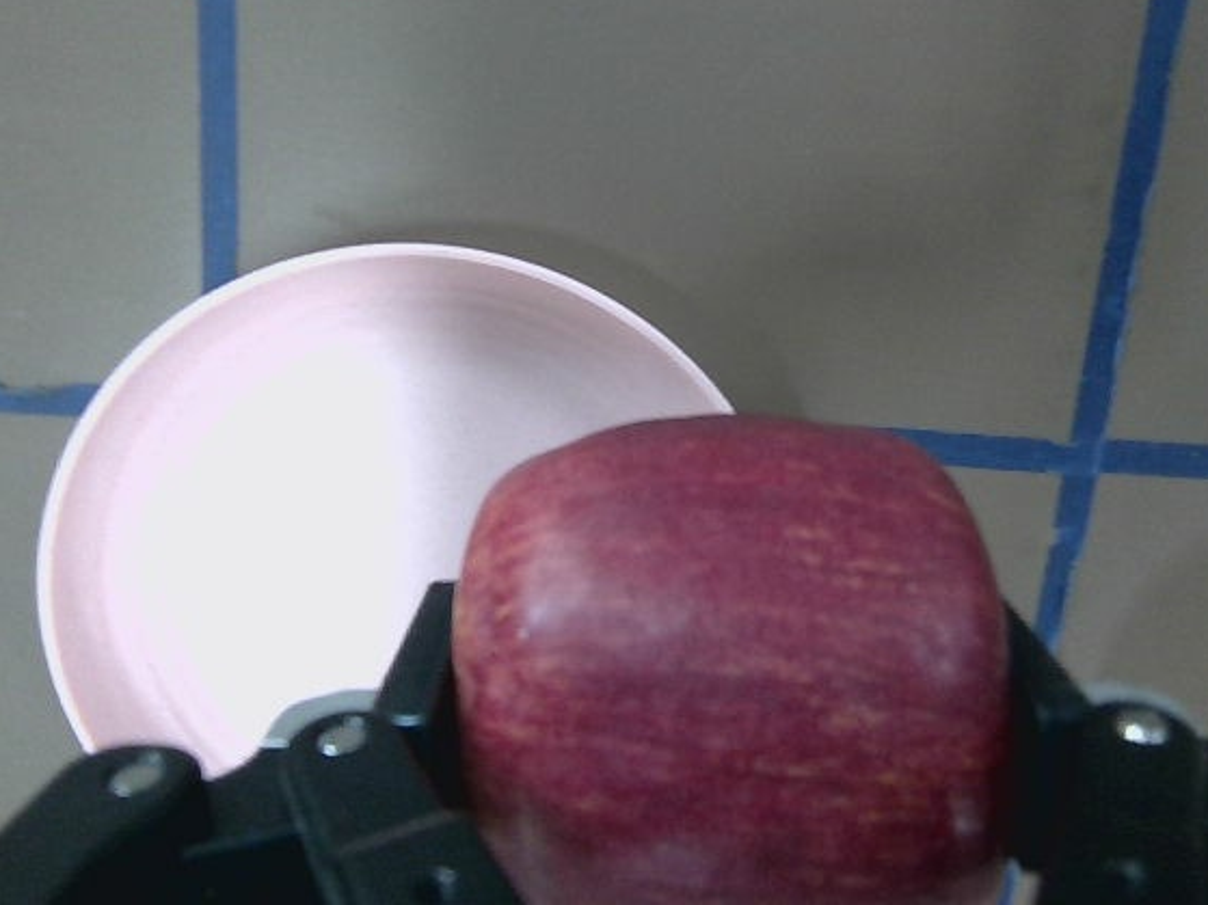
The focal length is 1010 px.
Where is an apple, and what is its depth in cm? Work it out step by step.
Location: (733, 666)
Edge pixels: (454, 659), (1005, 659)
Size in the image = 1005 - 454 = 551 px
Actual size ≈ 6.6 cm
Depth = focal length * actual size / size in the image = 1010 * 6.6 / 551 = 12.1 cm
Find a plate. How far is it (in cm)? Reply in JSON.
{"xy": [282, 467], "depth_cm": 28.1}
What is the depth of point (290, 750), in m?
0.103
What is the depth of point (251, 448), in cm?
27.8
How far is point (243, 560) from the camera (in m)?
0.287
